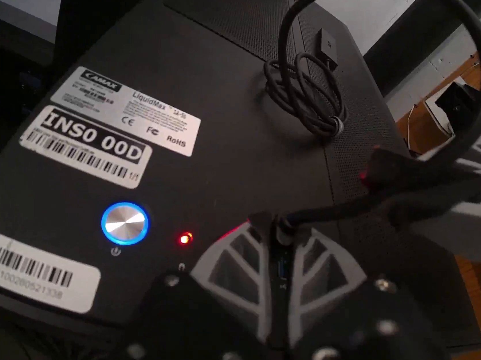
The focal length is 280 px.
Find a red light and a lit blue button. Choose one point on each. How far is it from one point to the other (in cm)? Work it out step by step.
Red light: at (185, 239), depth ≈ 11.3 cm
Lit blue button: at (125, 223), depth ≈ 10.2 cm
Difference in the image plane ≈ 2.3 cm
Depth difference = 11.3 - 10.2 = 1.1 cm
Total distance = √(difference in the image plane² + depth difference²) = √(2.3² + 1.1²) = 2.5 cm
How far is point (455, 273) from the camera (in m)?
0.227
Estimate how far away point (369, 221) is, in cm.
20.0
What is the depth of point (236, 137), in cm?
17.1
